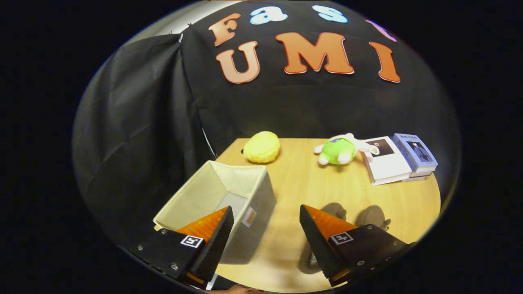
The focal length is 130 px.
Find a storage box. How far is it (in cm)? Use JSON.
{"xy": [222, 196], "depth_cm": 41.5}
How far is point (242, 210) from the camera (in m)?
0.206
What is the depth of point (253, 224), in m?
0.243
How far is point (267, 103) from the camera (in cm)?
74.1
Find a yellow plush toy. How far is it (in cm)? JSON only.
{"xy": [262, 147], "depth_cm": 53.2}
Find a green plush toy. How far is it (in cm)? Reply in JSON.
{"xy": [340, 150], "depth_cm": 40.6}
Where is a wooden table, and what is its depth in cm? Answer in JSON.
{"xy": [302, 188], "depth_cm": 42.2}
